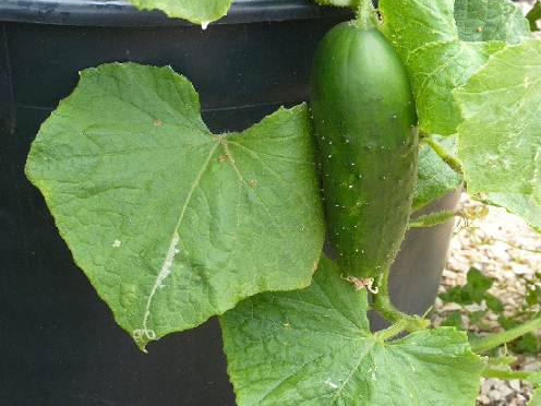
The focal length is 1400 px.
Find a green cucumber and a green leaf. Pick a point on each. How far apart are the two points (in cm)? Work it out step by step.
Green cucumber: pixel (364, 146), depth ≈ 75.8 cm
Green leaf: pixel (177, 199), depth ≈ 76.1 cm
Difference across the image ≈ 10.6 cm
Depth difference = 76.1 - 75.8 = 0.3 cm
Straight-line distance = √(difference across the image² + depth difference²) = √(10.6² + 0.3²) = 10.6 cm
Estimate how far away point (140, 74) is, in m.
0.771
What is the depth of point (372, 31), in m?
0.759
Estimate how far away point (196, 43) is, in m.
0.777
